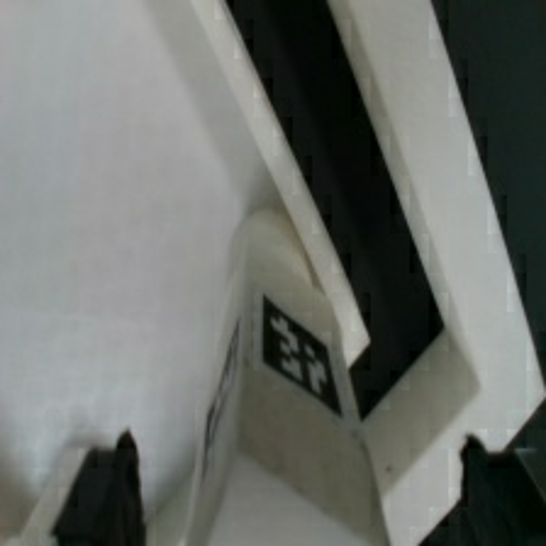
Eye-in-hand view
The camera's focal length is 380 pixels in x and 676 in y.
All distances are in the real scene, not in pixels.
Q1. Any idea how far pixel x=315, y=79 is from pixel x=232, y=396? A rough figure will do.
A1. 88 millimetres

Q2. distance camera the leg @ x=303, y=366
A rough figure will do.
A2. 95 millimetres

Q3. Identify the one closer to the camera: pixel x=322, y=349 or pixel x=257, y=510.
A3. pixel x=257, y=510

Q4. In this photo, does pixel x=106, y=425 lie less than 300 millimetres from the point the shot was taken from? Yes or no?
A4. yes

Q5. The leg @ x=303, y=366 is how far from pixel x=496, y=322? A rough figure will do.
A5. 88 millimetres

Q6. At what distance from the camera does pixel x=232, y=396 appear? A rough figure will do.
A6. 80 millimetres

Q7. Depth to pixel x=213, y=127, please. A rough figure will do.
A7. 144 millimetres

